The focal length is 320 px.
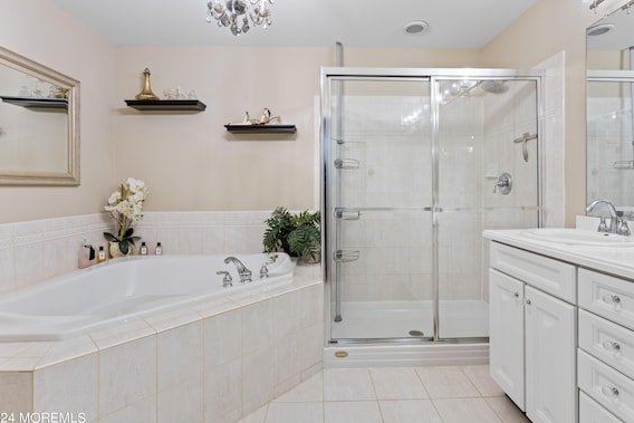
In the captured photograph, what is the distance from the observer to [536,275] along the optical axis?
134cm

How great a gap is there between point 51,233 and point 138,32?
63.7 inches

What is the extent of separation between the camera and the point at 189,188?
284 cm

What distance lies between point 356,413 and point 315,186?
170 cm

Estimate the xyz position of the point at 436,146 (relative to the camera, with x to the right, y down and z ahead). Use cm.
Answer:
(86, -46, 224)

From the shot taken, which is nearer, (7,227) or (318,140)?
(7,227)

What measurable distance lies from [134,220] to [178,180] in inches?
18.4

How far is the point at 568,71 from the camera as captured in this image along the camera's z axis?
5.98ft

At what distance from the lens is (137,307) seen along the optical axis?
234 cm

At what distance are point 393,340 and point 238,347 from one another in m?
1.09

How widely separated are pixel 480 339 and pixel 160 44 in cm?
338

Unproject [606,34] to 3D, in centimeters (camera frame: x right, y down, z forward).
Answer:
(148, -90, 155)

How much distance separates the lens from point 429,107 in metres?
2.21

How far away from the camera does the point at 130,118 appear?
281 centimetres

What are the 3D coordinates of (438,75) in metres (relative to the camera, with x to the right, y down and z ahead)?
(0.82, -0.92, 2.12)

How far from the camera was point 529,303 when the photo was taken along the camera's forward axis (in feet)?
4.58

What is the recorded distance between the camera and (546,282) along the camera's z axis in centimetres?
128

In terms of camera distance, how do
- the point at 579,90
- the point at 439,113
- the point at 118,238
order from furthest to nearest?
the point at 118,238 > the point at 439,113 > the point at 579,90

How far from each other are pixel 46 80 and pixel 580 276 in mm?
3012

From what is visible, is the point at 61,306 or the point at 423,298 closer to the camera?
the point at 61,306

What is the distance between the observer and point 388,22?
91.8 inches

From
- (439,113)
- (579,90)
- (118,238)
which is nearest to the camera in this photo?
(579,90)

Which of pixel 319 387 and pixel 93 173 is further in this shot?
pixel 93 173
